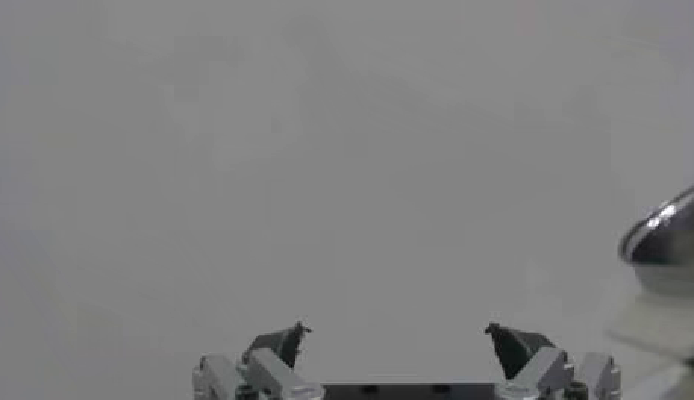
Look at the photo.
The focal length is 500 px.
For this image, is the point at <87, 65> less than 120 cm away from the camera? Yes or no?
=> yes
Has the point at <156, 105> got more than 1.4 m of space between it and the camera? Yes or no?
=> no
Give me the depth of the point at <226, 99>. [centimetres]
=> approximately 58.4 cm
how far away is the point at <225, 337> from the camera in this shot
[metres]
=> approximately 0.597 m
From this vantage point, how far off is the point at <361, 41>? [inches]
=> approximately 22.3 in
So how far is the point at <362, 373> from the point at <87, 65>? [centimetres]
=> approximately 48.3 cm
